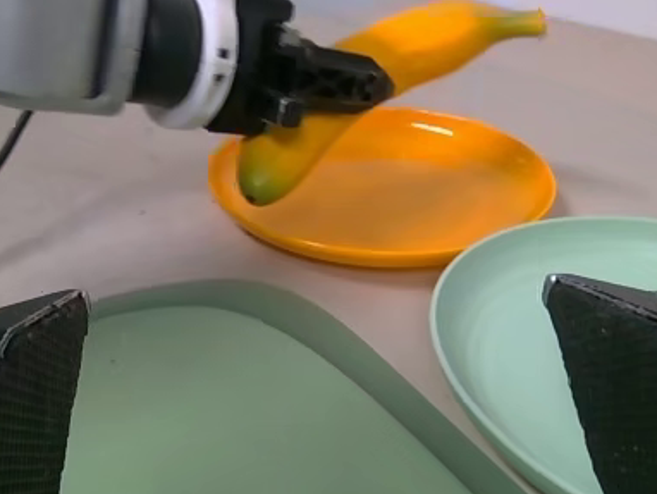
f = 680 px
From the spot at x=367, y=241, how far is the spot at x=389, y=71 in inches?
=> 3.4
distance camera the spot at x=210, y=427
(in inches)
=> 9.6
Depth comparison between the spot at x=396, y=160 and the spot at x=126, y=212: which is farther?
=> spot at x=396, y=160
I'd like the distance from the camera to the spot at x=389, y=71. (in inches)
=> 13.5
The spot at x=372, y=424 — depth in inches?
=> 9.9
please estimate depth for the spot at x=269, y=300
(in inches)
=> 12.4
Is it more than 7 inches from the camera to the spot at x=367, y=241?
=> Yes.
